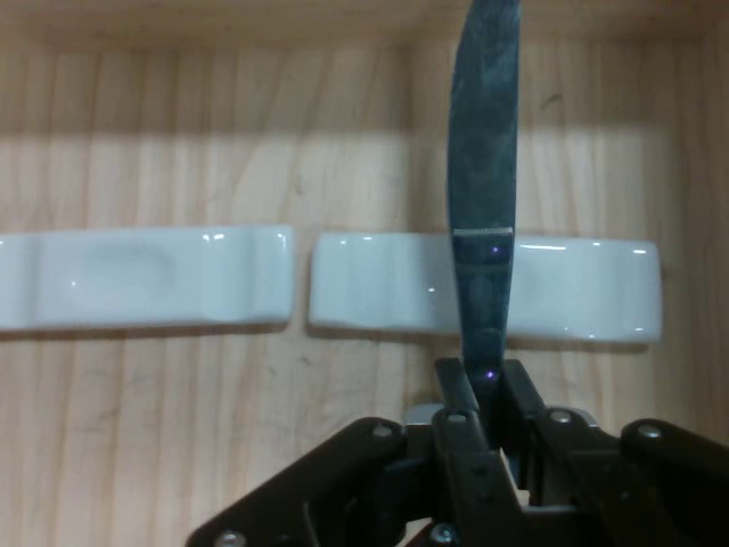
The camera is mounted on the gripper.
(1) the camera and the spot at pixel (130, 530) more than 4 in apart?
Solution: yep
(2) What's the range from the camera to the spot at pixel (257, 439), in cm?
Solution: 23.2 cm
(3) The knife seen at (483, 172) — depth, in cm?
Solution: 17.6 cm
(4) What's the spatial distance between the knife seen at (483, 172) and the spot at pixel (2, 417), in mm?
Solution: 184 mm
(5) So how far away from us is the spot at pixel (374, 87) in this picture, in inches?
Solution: 10.0 in
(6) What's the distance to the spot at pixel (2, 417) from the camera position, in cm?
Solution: 24.0 cm
